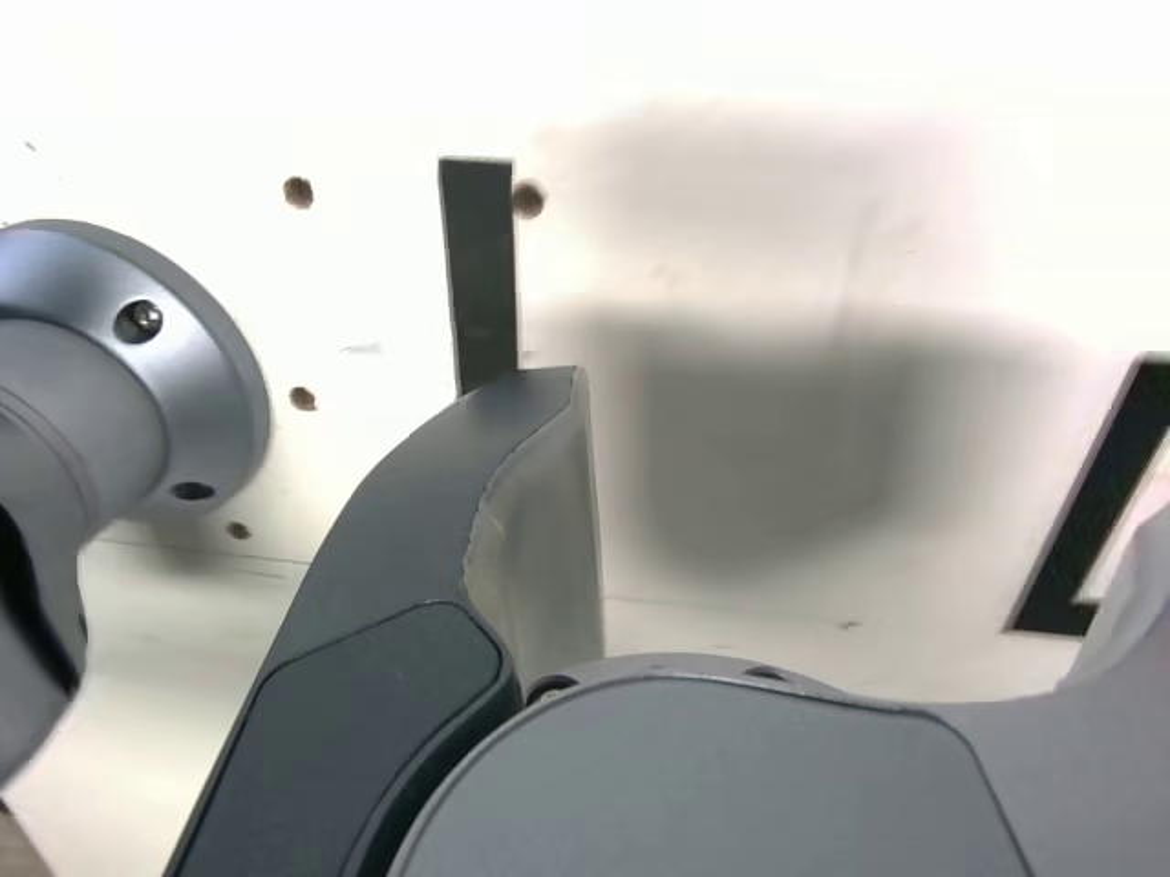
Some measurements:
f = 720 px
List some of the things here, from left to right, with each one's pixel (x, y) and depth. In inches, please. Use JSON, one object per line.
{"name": "black tape strip", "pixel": [476, 196], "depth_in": 7.5}
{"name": "black tape strip", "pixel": [1136, 428], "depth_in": 8.0}

